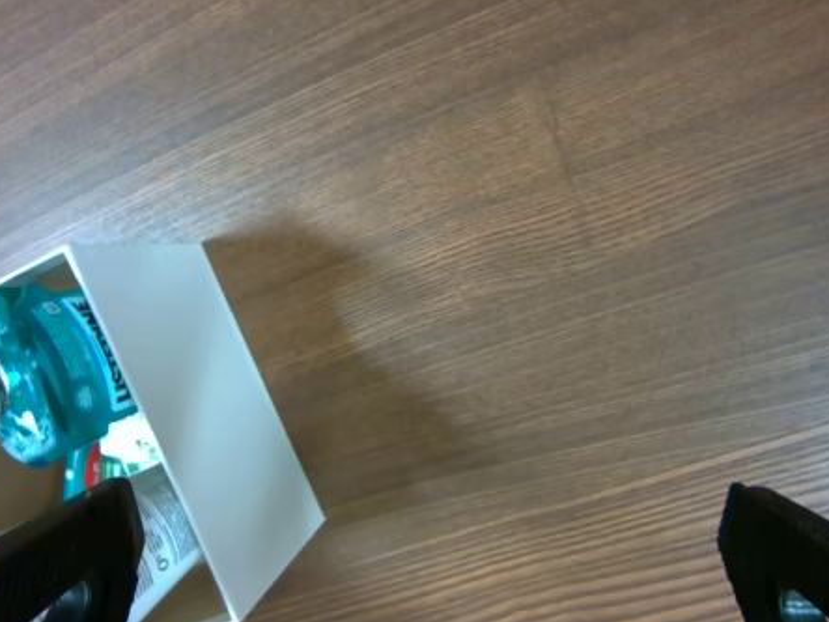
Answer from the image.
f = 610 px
What's the lateral misalignment of the bottle seen at [27, 383] relative to the jaws?
a) 165 mm to the left
b) 165 mm to the right
a) 165 mm to the left
By how much should the gripper move forward to bring its tips level with the bottle seen at [27, 383]?
a) 60 mm
b) 261 mm
c) 125 mm
c) 125 mm
